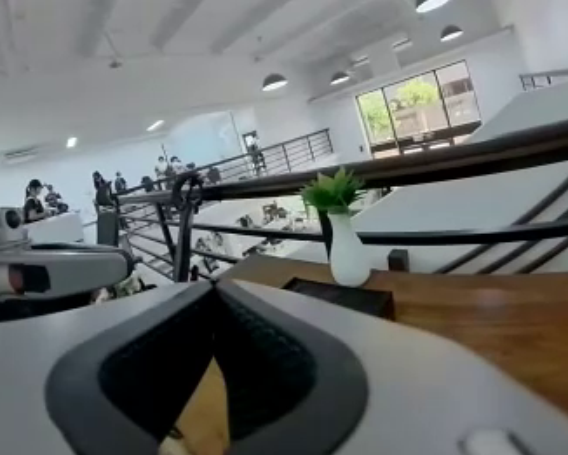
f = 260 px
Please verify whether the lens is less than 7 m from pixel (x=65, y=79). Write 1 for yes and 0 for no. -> 1
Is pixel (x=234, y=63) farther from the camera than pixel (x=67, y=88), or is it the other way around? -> Pixel (x=234, y=63) is the farther one.
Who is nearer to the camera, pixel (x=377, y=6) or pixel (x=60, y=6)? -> That's pixel (x=60, y=6).
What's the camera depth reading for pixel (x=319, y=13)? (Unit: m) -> Around 4.48 m.
